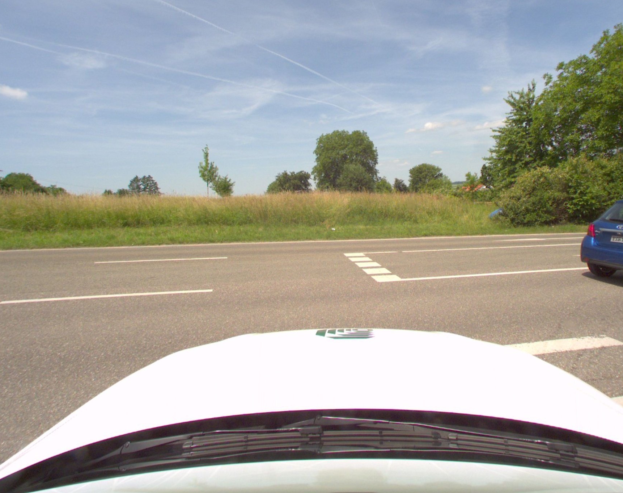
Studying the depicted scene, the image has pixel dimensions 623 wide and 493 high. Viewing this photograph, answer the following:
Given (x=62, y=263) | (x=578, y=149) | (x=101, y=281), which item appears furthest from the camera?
(x=578, y=149)

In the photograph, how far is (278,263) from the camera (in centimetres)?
790

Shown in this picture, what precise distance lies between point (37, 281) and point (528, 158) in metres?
25.4

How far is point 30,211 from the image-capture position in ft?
44.2

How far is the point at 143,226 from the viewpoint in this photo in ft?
45.0

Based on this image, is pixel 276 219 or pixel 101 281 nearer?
pixel 101 281

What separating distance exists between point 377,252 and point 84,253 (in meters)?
7.99

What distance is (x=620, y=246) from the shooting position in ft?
16.6

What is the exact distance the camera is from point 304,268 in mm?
7450

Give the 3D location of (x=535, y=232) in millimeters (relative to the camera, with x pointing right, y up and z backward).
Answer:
(9094, 548, -13554)

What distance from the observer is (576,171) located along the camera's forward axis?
47.3 feet

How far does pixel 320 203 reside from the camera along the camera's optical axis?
15.8 metres

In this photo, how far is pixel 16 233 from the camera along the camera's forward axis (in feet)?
42.3

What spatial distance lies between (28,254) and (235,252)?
18.5ft

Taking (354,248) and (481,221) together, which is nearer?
(354,248)

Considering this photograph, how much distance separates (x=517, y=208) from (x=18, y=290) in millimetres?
15627

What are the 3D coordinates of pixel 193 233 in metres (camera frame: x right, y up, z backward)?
(-4.12, 0.51, -12.91)

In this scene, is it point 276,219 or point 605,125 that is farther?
point 605,125

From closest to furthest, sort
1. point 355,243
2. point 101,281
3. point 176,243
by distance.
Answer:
1. point 101,281
2. point 355,243
3. point 176,243

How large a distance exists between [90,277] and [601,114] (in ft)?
74.0

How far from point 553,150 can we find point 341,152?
52007 mm

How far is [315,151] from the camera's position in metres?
76.4

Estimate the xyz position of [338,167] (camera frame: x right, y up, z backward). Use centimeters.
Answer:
(589, 1638, -7237)
